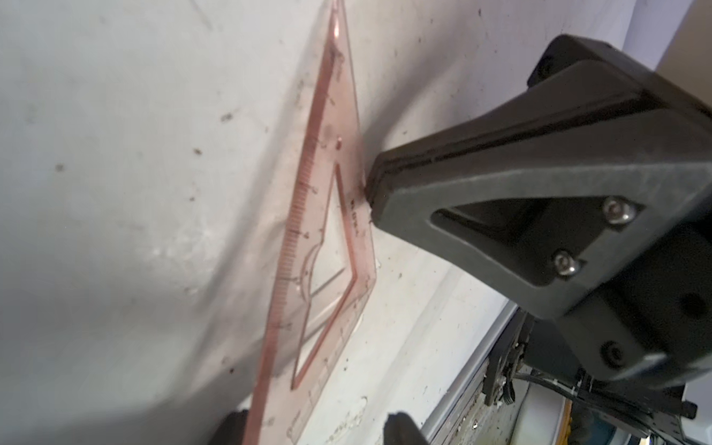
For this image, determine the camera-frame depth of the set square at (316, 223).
9.7cm
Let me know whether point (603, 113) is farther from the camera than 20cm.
nope
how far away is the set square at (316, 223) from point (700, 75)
12.4cm
